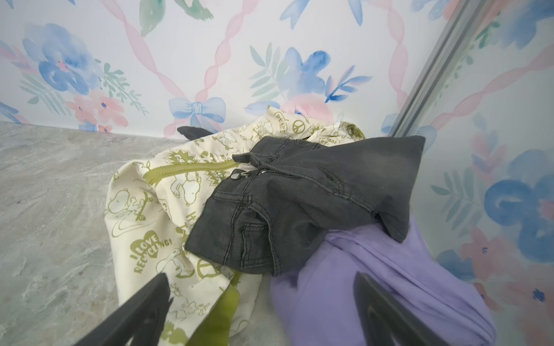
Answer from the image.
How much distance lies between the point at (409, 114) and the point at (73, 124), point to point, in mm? approx. 850 mm
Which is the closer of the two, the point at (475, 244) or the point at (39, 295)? the point at (39, 295)
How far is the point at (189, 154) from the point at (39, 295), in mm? approx. 245 mm
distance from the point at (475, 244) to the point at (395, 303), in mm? approx. 389 mm
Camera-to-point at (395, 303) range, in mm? approx. 70 mm
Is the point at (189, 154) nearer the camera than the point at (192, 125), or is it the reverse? the point at (189, 154)
